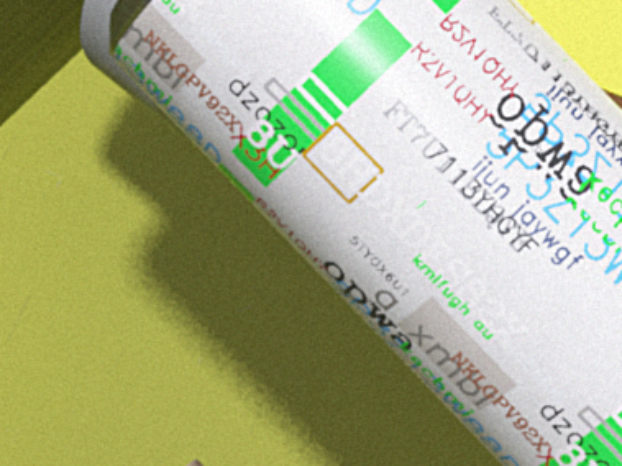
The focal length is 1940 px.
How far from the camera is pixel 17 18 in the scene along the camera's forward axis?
454 mm

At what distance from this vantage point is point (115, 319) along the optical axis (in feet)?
1.623

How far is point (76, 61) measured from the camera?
508mm

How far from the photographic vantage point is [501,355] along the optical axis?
29.2 centimetres

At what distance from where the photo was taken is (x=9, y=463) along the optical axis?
48.7 cm

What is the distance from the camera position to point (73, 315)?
19.48 inches

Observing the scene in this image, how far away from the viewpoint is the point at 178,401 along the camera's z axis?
0.490m

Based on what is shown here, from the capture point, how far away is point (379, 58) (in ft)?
0.939
